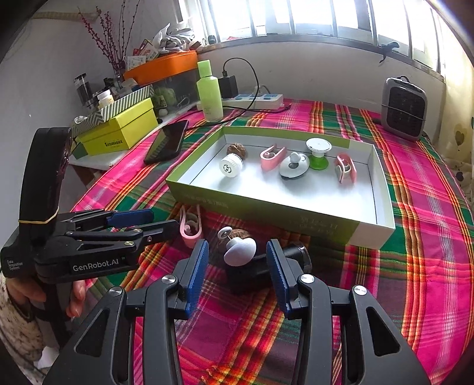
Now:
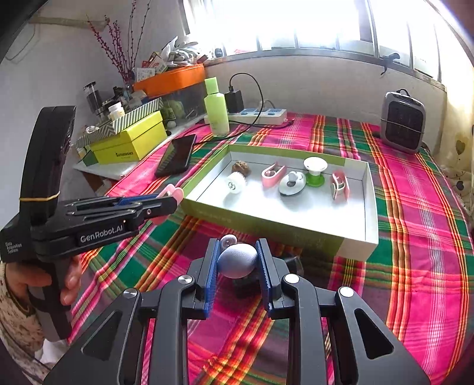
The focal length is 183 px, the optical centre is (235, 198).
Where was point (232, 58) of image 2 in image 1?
[225, 45]
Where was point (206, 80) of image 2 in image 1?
[199, 64]
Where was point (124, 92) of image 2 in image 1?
[115, 83]
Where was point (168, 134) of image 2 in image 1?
[159, 122]
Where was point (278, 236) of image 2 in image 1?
[282, 220]
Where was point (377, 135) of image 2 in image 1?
[378, 122]
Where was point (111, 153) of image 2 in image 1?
[100, 143]
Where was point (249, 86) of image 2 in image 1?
[244, 71]
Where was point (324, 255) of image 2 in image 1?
[335, 243]
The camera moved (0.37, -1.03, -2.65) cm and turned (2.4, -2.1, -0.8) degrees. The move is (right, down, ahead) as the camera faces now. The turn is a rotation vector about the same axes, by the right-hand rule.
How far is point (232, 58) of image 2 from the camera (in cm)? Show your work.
Same point in image 1: (225, 45)
Lens distortion: too large to triangulate
Estimated depth ≈ 53.8 cm
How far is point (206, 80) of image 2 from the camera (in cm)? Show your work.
Same point in image 1: (199, 64)
Lens distortion: too large to triangulate
Estimated depth ≈ 35.7 cm
